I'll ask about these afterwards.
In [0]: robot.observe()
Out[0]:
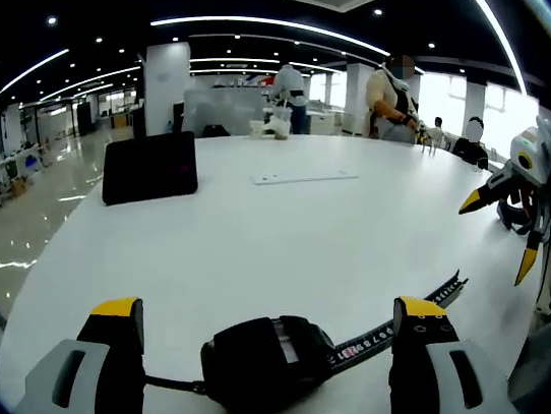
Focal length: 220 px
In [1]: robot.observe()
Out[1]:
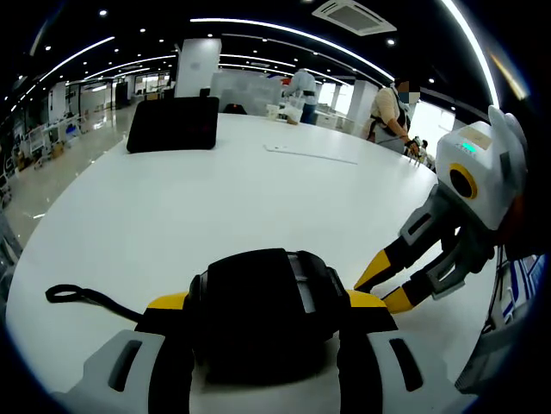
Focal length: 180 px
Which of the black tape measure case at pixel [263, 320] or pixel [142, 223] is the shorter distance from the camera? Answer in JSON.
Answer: {"estimate": "black tape measure case at pixel [263, 320]"}
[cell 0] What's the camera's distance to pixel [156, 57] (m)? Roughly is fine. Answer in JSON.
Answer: {"estimate_m": 3.8}
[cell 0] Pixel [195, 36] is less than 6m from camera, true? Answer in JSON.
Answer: {"estimate": true}
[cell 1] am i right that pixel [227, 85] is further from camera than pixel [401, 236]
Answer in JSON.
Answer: {"estimate": true}
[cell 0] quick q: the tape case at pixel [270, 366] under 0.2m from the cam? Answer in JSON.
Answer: {"estimate": true}
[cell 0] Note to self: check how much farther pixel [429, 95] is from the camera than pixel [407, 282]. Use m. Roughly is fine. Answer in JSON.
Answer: {"estimate_m": 3.9}
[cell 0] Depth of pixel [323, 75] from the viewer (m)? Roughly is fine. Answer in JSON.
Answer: {"estimate_m": 5.2}
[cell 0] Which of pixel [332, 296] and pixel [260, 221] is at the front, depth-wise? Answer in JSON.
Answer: {"estimate": "pixel [332, 296]"}
